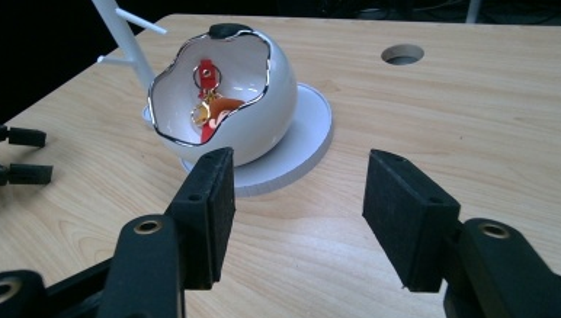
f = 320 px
Looking through the camera, the glossy white bowl seen at [246, 115] is about 234 mm away.
Looking through the camera, the round white saucer seen at [308, 134] is about 310 mm away.
Looking through the camera, the surface at [507, 179] is about 246 mm away.
Looking through the camera, the surface at [345, 61] is about 411 mm away.
Looking through the camera, the surface at [560, 140] is about 261 mm away.
Looking through the camera, the surface at [118, 173] is about 358 mm away.
